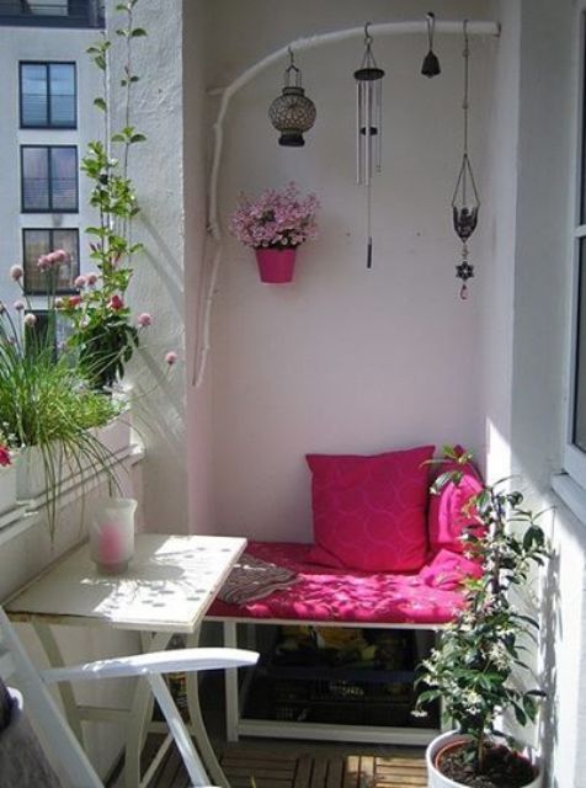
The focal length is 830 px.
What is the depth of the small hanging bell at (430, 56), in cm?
288.5
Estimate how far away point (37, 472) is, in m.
2.230
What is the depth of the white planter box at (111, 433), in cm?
284.4
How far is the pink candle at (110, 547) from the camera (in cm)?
228.3
